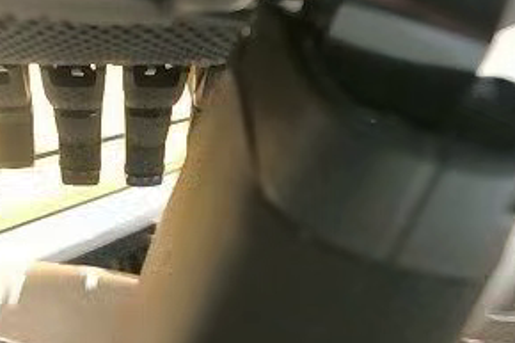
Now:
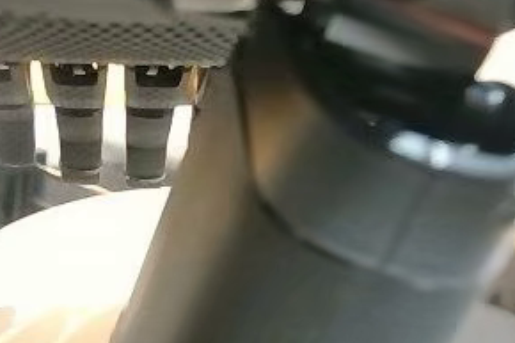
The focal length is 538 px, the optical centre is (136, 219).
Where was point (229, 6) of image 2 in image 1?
on the gripper
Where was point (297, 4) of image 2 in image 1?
on the gripper
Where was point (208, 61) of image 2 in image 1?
on the gripper
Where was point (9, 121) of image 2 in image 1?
on the gripper
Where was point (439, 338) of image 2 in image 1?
on the gripper
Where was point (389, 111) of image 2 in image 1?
on the gripper
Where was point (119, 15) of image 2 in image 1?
on the gripper
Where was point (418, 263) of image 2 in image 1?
on the gripper
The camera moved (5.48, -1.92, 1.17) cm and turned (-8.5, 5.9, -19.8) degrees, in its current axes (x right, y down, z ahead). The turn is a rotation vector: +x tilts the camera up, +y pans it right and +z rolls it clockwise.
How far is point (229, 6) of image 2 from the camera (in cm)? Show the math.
Same point in image 1: it moves with the camera, so can't triangulate
Depth by eye: about 6.3 cm
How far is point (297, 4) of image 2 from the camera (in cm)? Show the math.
Same point in image 1: it moves with the camera, so can't triangulate
Depth by eye: about 5.6 cm
